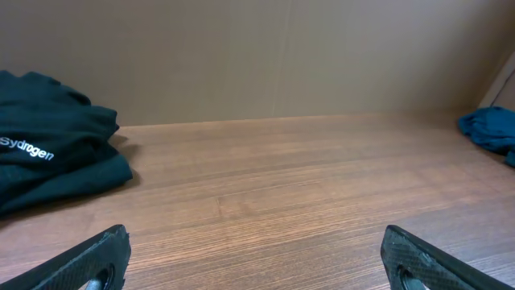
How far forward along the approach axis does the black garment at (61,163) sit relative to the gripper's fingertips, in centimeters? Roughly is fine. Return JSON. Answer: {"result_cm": 23}
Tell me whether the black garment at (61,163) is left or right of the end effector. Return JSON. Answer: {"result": "left"}
